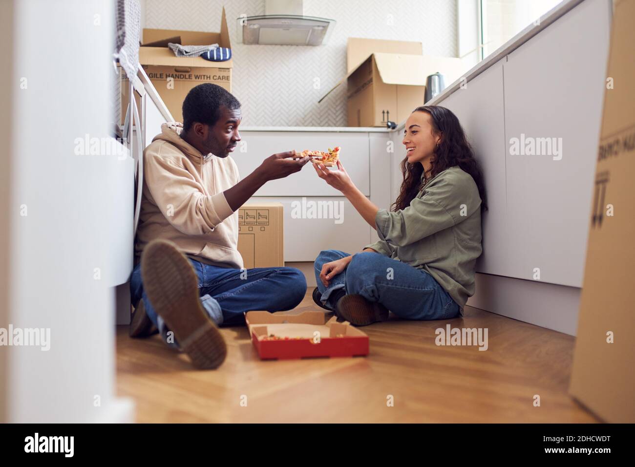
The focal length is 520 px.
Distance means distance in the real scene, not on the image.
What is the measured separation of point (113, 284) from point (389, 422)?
2.96 feet

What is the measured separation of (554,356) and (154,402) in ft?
2.92

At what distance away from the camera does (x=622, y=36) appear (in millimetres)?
841

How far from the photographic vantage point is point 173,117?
2730 mm

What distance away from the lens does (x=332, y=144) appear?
9.98 ft

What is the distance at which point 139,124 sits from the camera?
1.67 meters

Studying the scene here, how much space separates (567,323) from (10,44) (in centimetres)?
147

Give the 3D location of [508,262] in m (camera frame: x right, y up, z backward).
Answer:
(0.62, -0.09, -1.71)

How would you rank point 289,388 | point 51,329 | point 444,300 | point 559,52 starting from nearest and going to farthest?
point 51,329
point 289,388
point 559,52
point 444,300

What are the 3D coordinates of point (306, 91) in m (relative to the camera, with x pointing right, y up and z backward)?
(-0.08, 1.02, -3.77)

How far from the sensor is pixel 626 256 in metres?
0.77

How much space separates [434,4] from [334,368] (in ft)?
11.5

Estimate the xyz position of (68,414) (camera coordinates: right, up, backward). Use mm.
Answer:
(-310, -226, -654)

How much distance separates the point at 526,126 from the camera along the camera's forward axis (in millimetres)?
1575

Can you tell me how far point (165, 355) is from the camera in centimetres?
124

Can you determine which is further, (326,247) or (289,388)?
(326,247)

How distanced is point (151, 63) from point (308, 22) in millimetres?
1125

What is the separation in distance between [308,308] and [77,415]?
150cm

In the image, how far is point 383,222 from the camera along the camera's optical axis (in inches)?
67.0

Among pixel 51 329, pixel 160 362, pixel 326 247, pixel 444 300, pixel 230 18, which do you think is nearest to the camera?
pixel 51 329

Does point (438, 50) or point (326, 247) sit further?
point (438, 50)

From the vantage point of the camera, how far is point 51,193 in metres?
0.65

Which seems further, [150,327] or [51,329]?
[150,327]
